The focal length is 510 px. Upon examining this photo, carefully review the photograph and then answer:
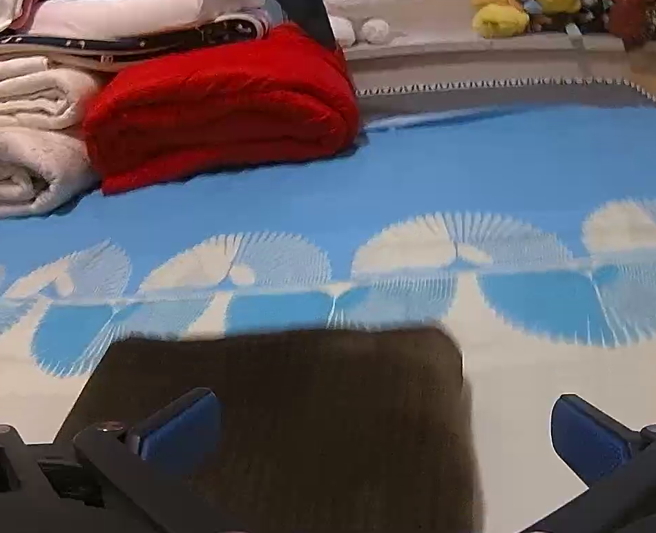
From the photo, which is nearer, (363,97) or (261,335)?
(261,335)

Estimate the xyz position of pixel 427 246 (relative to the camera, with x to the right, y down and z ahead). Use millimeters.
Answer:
(128, -26, 665)

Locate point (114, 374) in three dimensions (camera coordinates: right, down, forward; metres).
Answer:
(-0.189, 0.093, 0.421)

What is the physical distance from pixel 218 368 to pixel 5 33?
44.72 inches

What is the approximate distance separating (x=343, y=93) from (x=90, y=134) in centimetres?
53.6

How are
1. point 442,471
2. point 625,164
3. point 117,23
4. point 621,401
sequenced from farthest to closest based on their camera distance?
point 117,23 > point 625,164 > point 621,401 > point 442,471

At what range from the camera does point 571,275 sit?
0.55m

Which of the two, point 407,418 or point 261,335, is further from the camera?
point 261,335

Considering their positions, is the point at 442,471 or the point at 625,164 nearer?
the point at 442,471

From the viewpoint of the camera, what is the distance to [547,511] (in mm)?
314

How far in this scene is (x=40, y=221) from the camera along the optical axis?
1.04 metres

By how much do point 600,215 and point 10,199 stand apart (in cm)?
123.0

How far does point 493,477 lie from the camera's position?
352 mm

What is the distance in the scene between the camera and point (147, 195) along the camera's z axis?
1027 millimetres

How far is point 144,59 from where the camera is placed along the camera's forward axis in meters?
1.03

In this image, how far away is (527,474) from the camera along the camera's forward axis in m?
0.35

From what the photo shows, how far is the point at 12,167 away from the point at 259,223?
2.305ft

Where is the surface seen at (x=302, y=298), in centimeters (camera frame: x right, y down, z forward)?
(-3.0, 3.8, 61.4)

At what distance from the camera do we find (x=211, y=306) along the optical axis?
0.63 metres

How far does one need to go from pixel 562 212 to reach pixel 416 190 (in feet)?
0.79

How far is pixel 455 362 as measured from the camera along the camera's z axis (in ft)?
1.28

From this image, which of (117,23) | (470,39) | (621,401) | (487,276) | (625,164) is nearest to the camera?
(621,401)

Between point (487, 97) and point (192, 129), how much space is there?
0.74 m
